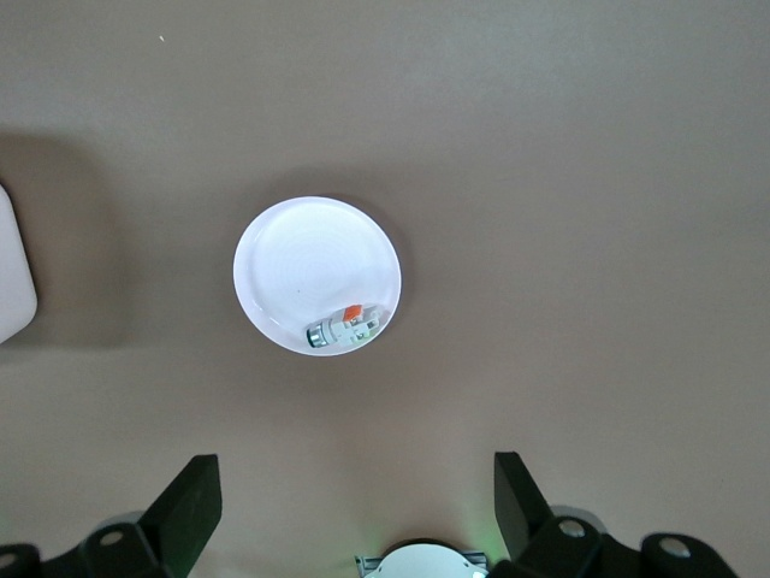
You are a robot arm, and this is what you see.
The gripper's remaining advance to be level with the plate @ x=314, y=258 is 35.8 centimetres.
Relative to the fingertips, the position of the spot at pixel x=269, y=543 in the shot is lower.
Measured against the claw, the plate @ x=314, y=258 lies left.
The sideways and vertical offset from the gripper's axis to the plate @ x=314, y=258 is 6.6 centimetres left and 5.5 centimetres up.
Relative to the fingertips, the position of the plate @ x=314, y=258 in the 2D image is higher.
